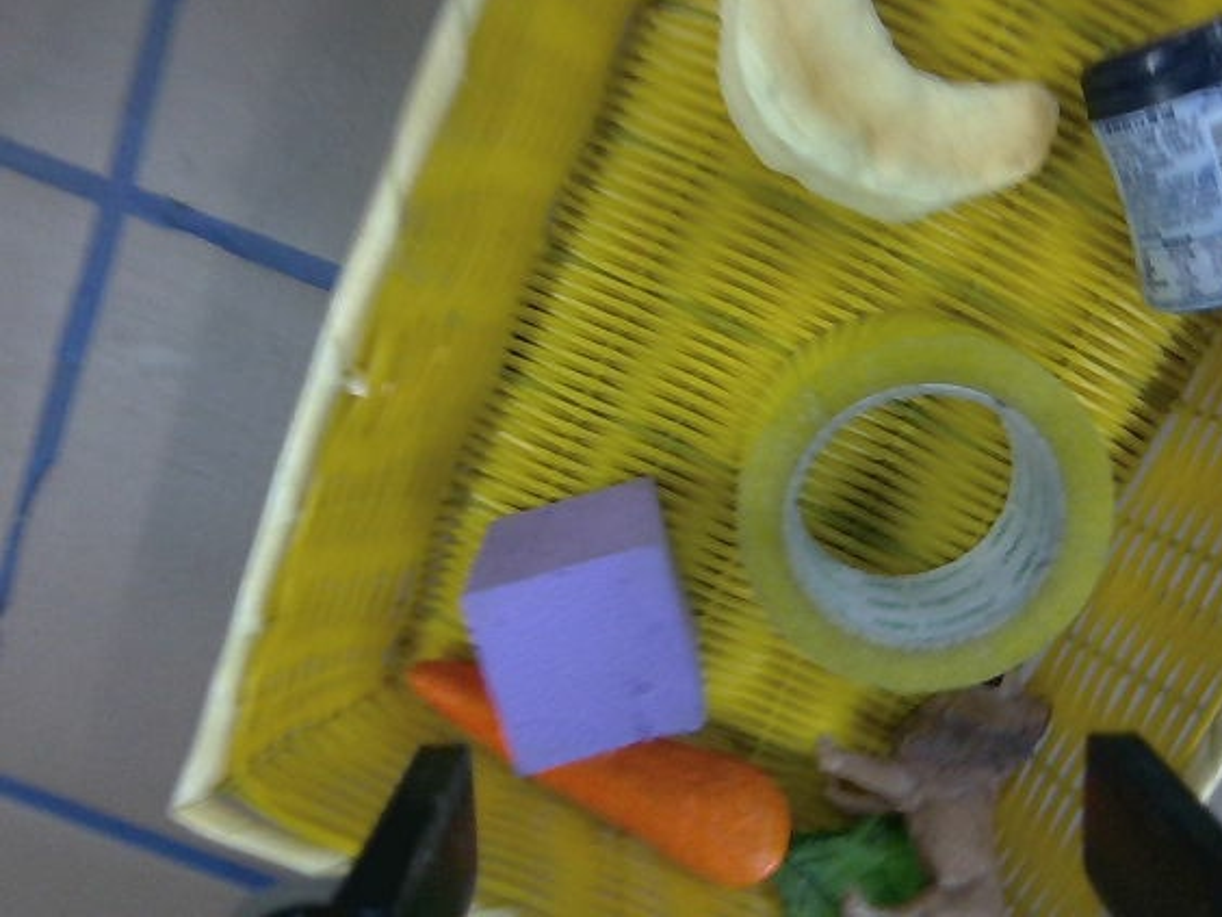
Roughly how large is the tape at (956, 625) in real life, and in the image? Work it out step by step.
Actual size: about 11.1 cm
Opposite edges: (748, 450), (1102, 568)
Size in the image = sqrt((1102 - 748)^2 + (568 - 450)^2) = 373 px
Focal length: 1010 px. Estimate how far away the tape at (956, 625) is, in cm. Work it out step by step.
Depth = focal length * actual size / size in the image = 1010 * 11.1 / 373 = 30.1 cm
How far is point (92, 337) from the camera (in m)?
0.354
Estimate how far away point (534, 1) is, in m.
0.278
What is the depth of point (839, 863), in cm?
34.8
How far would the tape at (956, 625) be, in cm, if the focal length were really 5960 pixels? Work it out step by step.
Depth = focal length * actual size / size in the image = 5960 * 11.1 / 373 = 177.4 cm
